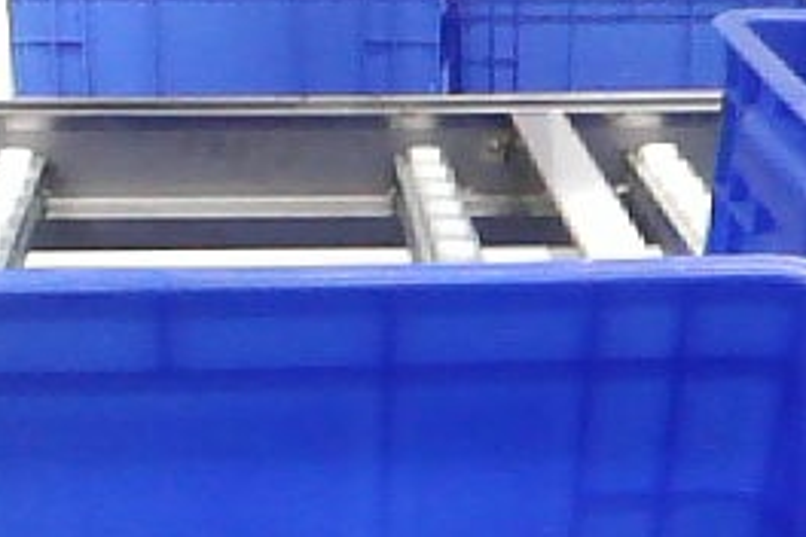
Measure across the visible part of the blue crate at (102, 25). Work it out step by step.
Real size ≈ 33.8 cm
Edge pixels: (10, 25), (438, 25)
Size in the image = 438 − 10 = 428 px
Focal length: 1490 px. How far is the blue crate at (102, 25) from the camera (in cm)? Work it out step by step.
Distance = focal length × real size ÷ size in the image = 1490 × 33.8 ÷ 428 = 117.7 cm
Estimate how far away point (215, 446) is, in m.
0.462
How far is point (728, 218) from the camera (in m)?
0.681
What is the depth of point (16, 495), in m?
0.468
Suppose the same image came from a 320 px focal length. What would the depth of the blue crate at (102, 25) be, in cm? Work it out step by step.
Distance = focal length × real size ÷ size in the image = 320 × 33.8 ÷ 428 = 25.3 cm
